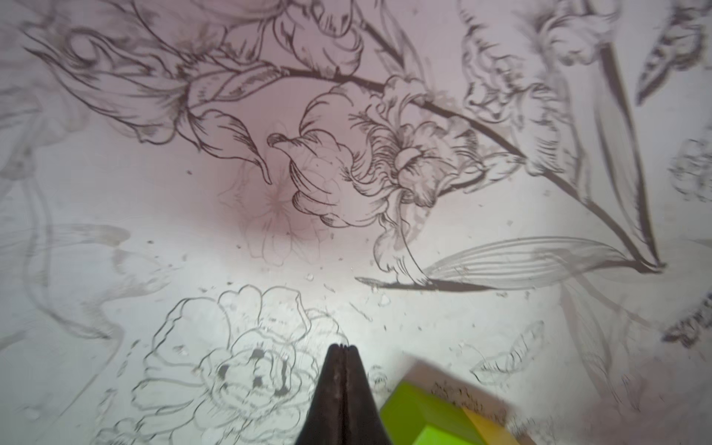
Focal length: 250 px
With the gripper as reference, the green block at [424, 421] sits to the right.
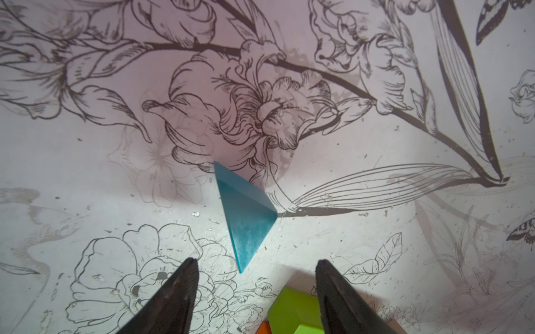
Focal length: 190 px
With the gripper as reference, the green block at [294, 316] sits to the right.
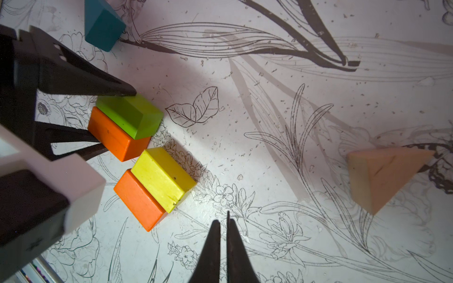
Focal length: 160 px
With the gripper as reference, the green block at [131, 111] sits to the left.
